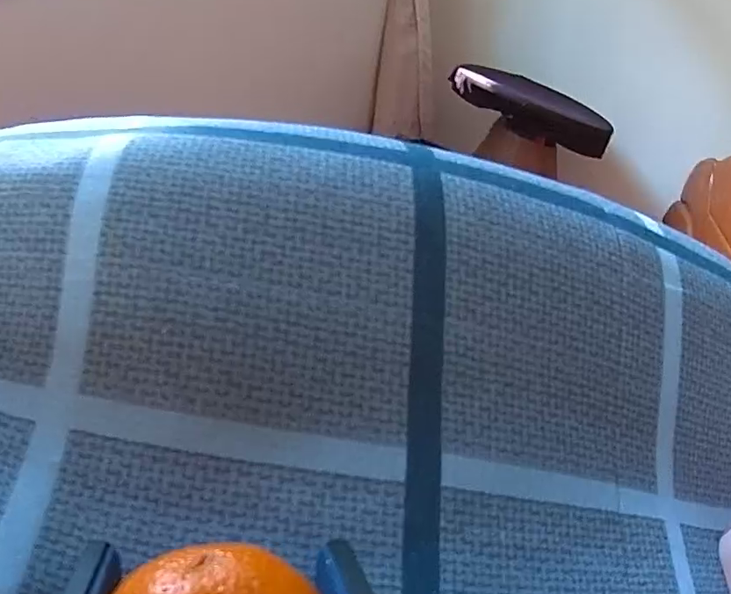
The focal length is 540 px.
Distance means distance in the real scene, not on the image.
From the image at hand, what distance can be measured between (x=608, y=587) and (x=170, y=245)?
6.59 inches

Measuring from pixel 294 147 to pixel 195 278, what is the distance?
5.8 centimetres

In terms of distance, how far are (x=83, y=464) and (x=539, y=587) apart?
0.132 meters

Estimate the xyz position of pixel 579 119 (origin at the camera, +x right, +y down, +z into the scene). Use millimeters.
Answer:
(766, -636, 1702)

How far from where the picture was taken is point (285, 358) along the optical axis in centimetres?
14.9

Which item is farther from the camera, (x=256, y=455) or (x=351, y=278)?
(x=351, y=278)

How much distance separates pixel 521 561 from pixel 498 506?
1.7 cm

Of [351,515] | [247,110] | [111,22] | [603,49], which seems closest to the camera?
[351,515]

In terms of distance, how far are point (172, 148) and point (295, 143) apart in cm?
4.1

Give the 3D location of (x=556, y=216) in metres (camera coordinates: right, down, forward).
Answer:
(0.070, -0.031, 0.187)

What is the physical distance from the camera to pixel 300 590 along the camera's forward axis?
3.33 inches

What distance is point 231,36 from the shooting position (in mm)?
1294

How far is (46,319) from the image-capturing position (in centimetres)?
13.7

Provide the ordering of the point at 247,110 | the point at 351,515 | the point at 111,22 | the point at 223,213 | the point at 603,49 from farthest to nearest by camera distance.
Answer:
the point at 603,49, the point at 247,110, the point at 111,22, the point at 223,213, the point at 351,515

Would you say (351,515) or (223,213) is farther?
(223,213)

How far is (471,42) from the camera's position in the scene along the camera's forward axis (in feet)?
7.175

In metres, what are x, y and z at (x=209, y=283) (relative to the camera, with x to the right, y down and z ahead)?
(-0.044, -0.004, 0.148)

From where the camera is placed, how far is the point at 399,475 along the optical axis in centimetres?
14.3

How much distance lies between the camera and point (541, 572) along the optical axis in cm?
13.5

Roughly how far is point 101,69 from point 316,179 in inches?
41.25

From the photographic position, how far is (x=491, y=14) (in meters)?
2.088

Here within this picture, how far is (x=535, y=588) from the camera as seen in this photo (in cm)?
13.1

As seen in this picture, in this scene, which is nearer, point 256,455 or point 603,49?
point 256,455
